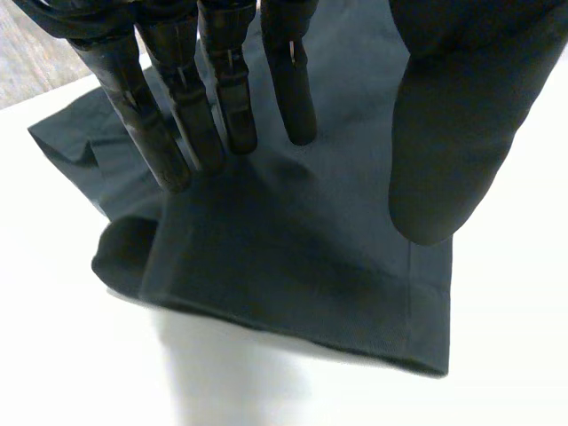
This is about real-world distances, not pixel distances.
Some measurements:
How far are the spot at <35, 69> and the spot at <54, 87> from each other?

4 cm

What's the distance from my viewpoint to the spot at <54, 87>?

65 cm

How far off is the spot at <35, 69> from whoever took this picture?

63 cm

